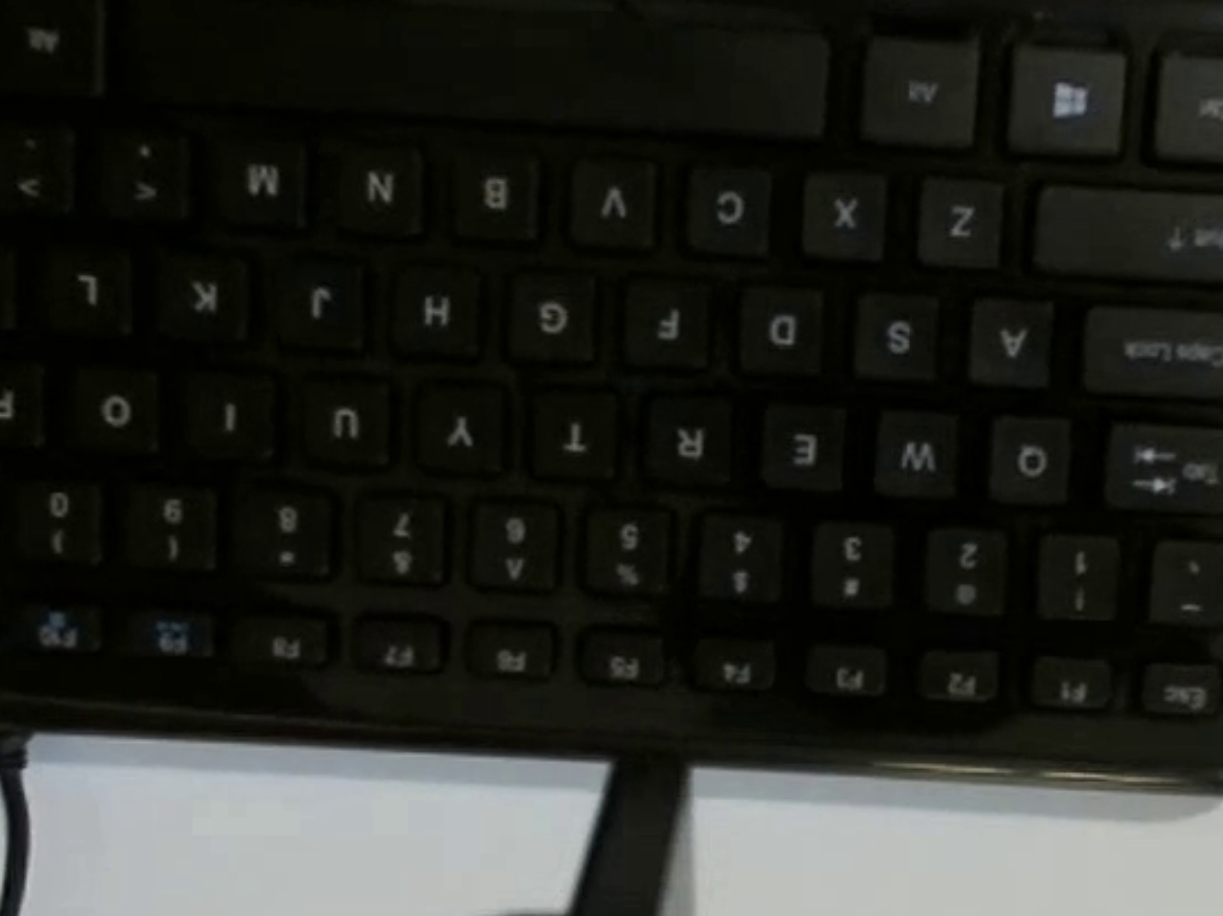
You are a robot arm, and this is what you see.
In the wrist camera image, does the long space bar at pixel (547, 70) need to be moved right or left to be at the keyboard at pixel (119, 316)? Left.
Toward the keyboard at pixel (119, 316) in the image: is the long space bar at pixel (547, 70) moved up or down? Down.
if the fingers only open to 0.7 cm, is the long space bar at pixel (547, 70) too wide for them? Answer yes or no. Yes.
